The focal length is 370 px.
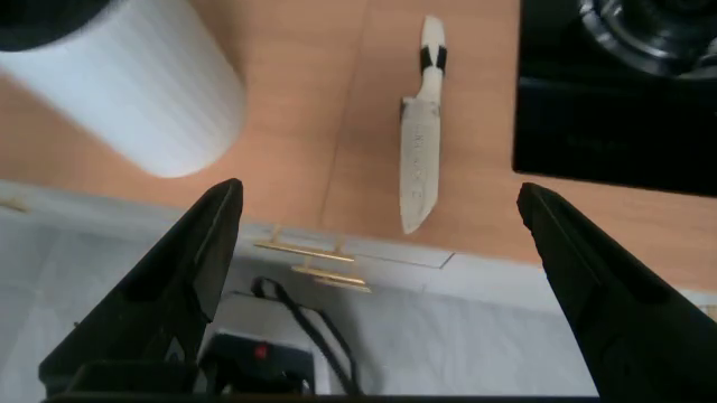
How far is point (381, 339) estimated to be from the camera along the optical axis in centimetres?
105.8

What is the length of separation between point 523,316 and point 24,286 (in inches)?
60.84

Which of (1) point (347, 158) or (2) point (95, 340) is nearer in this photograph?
(2) point (95, 340)

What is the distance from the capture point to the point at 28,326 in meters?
1.186

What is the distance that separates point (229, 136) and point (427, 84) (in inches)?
8.77

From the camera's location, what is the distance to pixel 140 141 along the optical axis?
0.350 meters

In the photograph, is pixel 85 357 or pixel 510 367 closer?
pixel 85 357

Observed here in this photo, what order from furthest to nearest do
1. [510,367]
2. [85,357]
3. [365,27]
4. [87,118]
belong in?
[510,367] > [365,27] > [87,118] > [85,357]

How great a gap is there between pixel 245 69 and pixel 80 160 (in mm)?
214

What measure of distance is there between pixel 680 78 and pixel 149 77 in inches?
20.88

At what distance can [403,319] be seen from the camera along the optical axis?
106.6 cm

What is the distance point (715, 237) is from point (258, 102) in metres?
0.469

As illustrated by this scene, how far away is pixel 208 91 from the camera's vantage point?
36.6 cm

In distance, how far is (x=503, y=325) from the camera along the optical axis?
3.375ft

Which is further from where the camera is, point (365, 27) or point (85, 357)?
point (365, 27)

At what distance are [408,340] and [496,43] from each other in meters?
0.862

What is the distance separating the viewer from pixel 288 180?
1.246 feet

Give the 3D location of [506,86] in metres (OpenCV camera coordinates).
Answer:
(0.162, -0.122, 0.394)

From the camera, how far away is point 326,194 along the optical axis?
1.218 ft

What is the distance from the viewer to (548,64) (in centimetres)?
40.4

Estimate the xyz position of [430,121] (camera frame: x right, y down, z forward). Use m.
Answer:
(0.077, -0.082, 0.383)

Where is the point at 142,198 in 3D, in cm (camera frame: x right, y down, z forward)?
(-22.8, -0.1, 38.8)

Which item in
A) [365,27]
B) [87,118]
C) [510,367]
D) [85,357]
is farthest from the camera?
[510,367]
